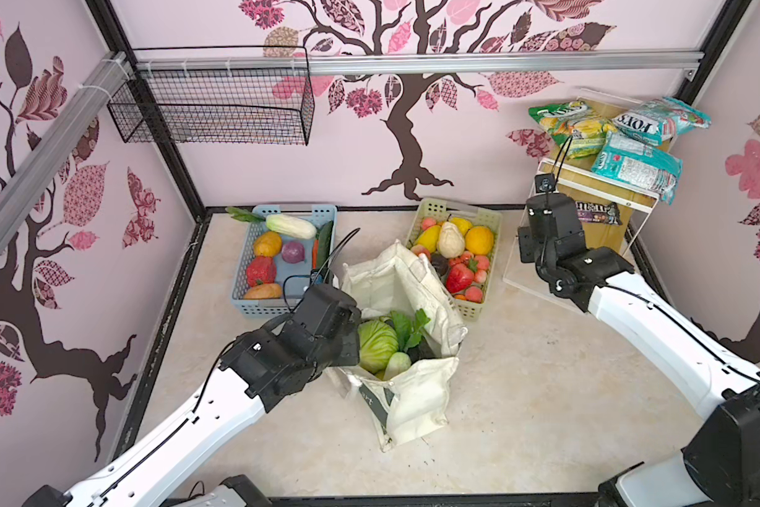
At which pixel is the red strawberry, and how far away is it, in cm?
(460, 277), 103.7 cm
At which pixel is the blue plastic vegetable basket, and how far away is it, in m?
(283, 253), 1.094 m
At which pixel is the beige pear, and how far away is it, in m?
(451, 245), 1.051 m
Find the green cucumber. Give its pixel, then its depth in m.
(323, 240), 1.070 m
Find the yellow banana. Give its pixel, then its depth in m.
(428, 238), 1.096 m
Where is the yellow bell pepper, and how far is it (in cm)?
(269, 244), 108.2 cm
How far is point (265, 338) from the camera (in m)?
0.524
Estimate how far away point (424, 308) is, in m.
0.831
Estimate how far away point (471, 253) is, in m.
1.087
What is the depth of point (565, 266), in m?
0.599
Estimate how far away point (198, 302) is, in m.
1.041
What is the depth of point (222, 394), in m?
0.472
